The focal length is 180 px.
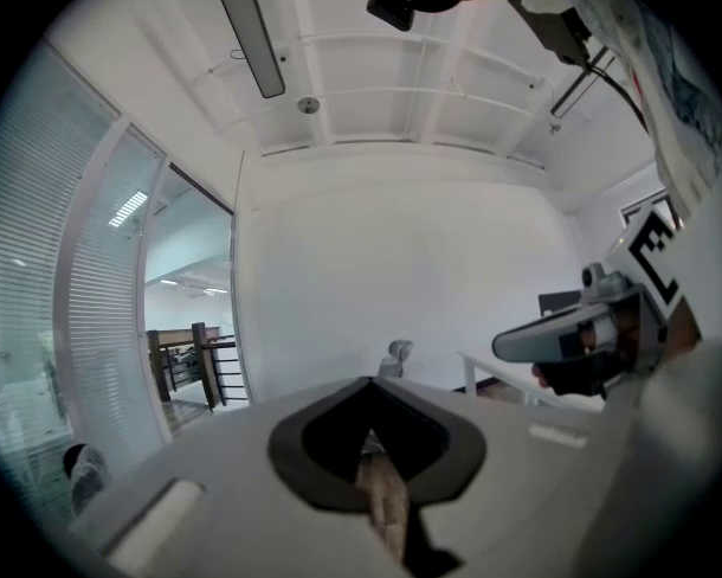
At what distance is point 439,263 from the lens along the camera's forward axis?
5.472 feet

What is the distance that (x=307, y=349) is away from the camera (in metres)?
1.56

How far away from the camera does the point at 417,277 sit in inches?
65.04

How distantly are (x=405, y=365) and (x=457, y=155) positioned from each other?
2.80 metres

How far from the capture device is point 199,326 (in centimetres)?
179.6

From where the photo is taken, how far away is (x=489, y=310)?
63.38 inches

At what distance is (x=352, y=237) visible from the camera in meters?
1.71

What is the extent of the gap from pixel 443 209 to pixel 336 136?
1732 millimetres

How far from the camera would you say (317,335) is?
158.3 centimetres

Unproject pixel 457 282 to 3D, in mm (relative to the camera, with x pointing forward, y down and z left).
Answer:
(1644, -64, -958)

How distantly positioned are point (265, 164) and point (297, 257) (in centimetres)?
156.9

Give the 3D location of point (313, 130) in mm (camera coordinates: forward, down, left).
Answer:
(1692, -1914, 580)

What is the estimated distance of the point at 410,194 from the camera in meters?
1.78

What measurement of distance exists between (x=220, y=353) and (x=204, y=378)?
0.39 meters

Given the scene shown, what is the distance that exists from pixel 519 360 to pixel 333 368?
1.62m

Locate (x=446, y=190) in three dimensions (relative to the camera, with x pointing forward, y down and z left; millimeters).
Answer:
(1786, -1144, -991)

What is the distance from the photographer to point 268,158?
6.467 ft

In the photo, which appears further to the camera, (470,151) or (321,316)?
(470,151)

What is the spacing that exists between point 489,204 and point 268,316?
2780 mm

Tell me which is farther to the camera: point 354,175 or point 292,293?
point 354,175
